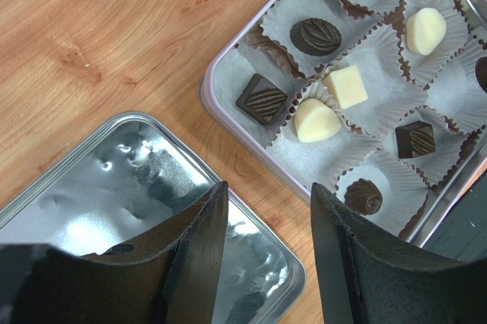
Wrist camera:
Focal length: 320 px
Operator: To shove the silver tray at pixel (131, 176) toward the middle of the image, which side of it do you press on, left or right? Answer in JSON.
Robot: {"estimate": "left"}
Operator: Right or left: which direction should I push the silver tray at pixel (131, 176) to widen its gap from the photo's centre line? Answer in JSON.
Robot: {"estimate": "left"}
